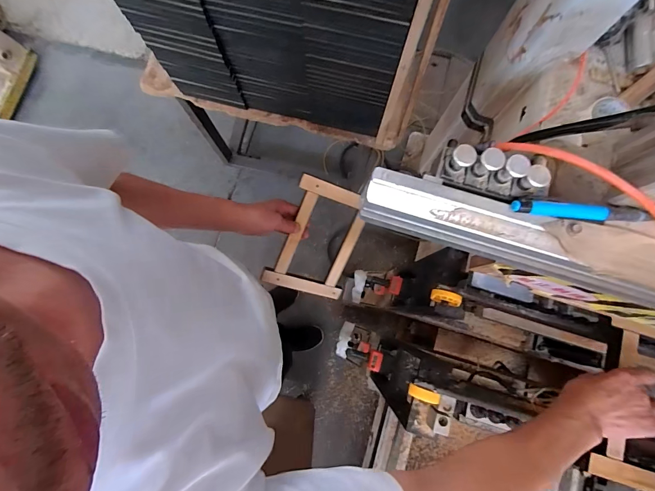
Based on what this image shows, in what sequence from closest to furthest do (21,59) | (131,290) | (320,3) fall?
(131,290) → (320,3) → (21,59)

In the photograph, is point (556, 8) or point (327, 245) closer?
point (556, 8)

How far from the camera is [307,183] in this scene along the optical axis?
2.085ft

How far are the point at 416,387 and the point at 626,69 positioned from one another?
841 mm

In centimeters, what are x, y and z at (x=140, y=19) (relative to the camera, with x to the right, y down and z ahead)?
(-38.8, -46.9, 68.8)

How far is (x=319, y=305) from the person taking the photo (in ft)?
5.169

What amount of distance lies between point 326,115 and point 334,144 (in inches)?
33.82

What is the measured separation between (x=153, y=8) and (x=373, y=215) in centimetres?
65.6

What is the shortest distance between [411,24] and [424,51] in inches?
3.01

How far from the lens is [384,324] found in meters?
1.492

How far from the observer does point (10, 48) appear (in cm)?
193.4

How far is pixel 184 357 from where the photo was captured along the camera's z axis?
0.242 meters

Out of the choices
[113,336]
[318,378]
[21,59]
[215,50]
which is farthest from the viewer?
[21,59]

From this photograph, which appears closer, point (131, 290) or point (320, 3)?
point (131, 290)

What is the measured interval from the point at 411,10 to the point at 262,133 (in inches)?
50.04

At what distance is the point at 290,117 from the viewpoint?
3.111ft

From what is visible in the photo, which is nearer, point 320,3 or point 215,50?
point 320,3

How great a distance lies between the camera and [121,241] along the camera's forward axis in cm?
26.0

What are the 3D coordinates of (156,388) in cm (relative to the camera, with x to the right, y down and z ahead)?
(-10.6, 8.9, 20.6)

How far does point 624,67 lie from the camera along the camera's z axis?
74.0 centimetres

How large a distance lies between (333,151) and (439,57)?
32.19 inches

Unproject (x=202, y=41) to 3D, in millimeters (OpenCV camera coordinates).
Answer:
(-268, -439, 713)

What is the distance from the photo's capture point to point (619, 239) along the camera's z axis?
29.2 centimetres
